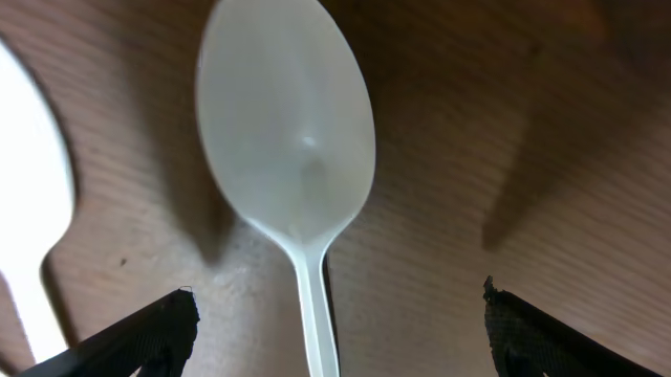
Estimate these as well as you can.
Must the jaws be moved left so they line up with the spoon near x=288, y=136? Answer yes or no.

Yes.

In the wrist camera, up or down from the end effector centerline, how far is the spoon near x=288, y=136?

Up by 4.7 cm.

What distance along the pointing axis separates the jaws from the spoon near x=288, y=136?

1.1 cm.

